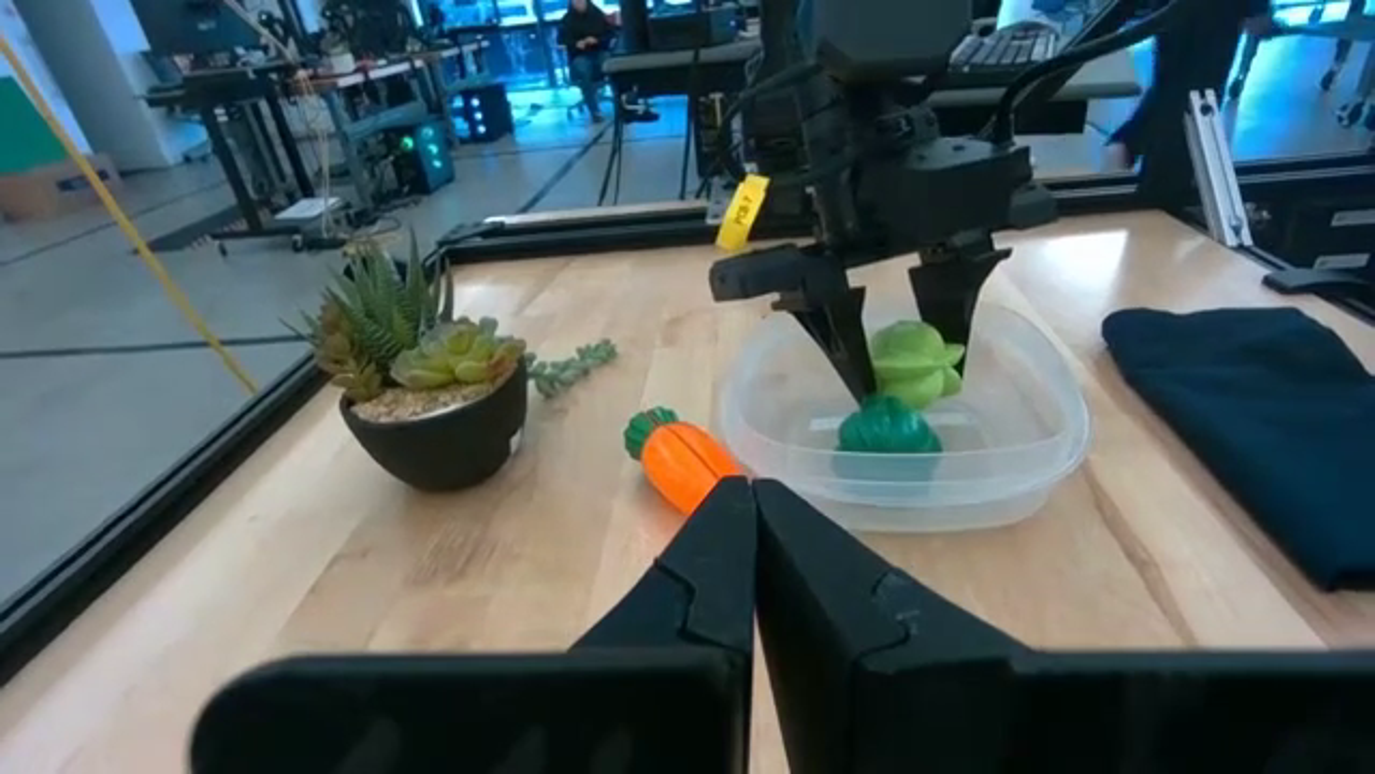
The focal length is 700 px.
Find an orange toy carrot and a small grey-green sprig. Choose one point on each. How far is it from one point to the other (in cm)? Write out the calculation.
Orange toy carrot: at (684, 461), depth ~ 34.0 cm
Small grey-green sprig: at (555, 375), depth ~ 48.4 cm
Offset across the image ~ 10.2 cm
Depth offset = 48.4 - 34.0 = 14.4 cm
Distance = sqrt(offset across the image**2 + depth offset**2) = sqrt(10.2**2 + 14.4**2) = 17.6 cm
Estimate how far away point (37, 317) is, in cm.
355.2
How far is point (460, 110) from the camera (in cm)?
478.3
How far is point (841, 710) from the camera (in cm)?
6.4
